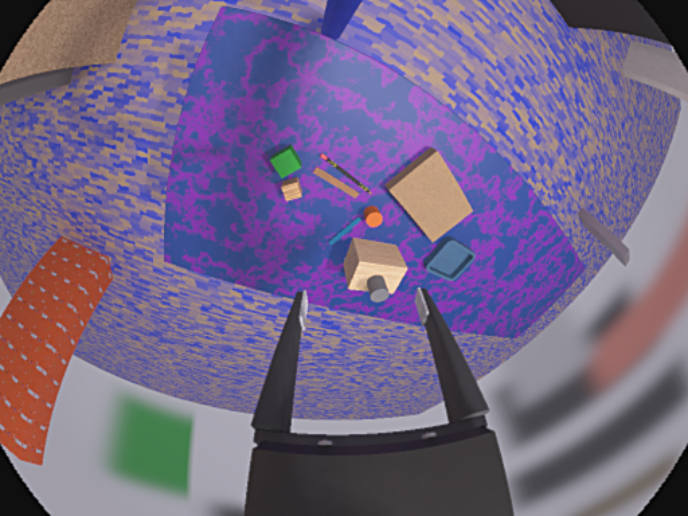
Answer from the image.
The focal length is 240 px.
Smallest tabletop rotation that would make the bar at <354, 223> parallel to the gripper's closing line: 42°
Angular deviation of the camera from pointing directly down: 40°
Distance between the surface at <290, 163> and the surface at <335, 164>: 8 centimeters
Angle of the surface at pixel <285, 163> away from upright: 89°
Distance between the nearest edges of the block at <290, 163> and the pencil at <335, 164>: 3 centimeters
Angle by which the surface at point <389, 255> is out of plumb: 0°
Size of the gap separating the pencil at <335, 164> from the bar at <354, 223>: 5 centimeters
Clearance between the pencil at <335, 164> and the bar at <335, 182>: 1 centimeter
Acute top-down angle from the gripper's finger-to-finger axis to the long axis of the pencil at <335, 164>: 42°
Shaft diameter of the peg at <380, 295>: 4 centimeters
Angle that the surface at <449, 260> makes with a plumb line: 89°
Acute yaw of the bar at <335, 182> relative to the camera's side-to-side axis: 36°
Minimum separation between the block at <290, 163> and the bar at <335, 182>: 3 centimeters
